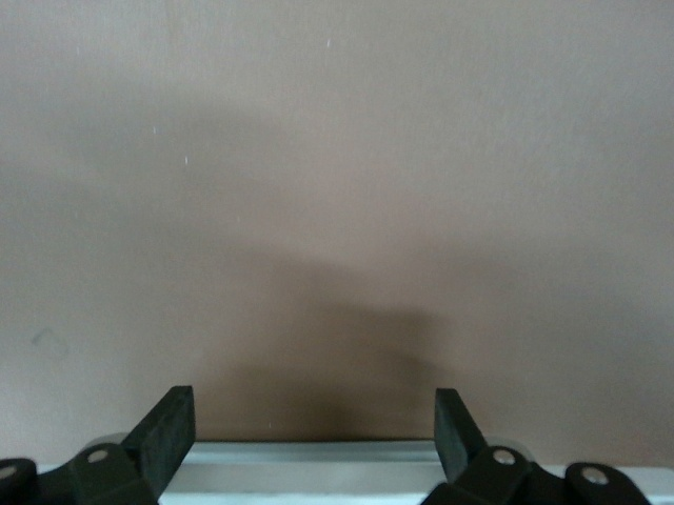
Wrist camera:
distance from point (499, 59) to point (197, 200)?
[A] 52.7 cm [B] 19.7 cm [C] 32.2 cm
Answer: [B]
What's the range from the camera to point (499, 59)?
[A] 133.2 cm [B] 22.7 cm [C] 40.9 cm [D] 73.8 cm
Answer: [B]
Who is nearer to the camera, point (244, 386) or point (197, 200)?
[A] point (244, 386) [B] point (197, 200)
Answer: [B]
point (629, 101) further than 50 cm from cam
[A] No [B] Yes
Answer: [A]
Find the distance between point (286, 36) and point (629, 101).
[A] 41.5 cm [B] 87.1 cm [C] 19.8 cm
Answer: [C]
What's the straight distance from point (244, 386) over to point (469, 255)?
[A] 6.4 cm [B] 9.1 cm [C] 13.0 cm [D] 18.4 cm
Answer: [D]
